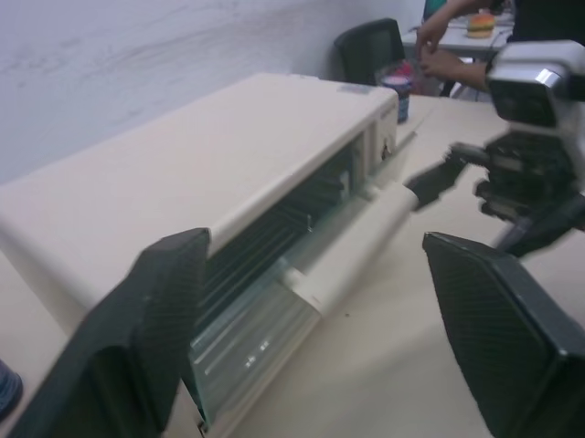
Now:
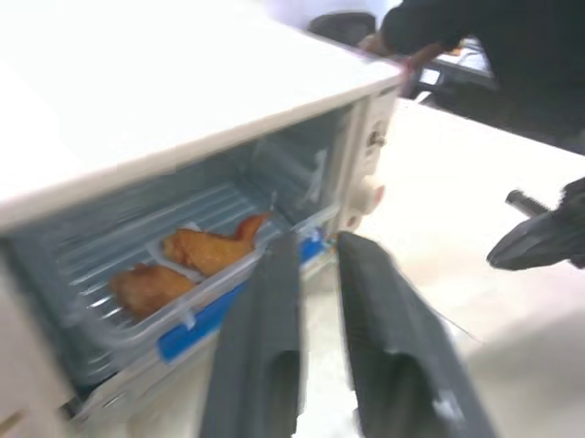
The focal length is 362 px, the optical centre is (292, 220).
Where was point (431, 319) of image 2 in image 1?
on the gripper
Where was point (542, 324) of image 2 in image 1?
out of view
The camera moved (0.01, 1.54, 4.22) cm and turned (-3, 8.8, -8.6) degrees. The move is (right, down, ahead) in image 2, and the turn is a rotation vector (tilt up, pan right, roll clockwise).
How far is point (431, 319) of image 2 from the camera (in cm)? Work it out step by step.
Same point in image 1: it moves with the camera, so can't triangulate
Depth by eye ~ 6.4 cm
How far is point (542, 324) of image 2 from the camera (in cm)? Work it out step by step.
Same point in image 1: out of view, so can't triangulate
Depth by eye ~ 31.6 cm
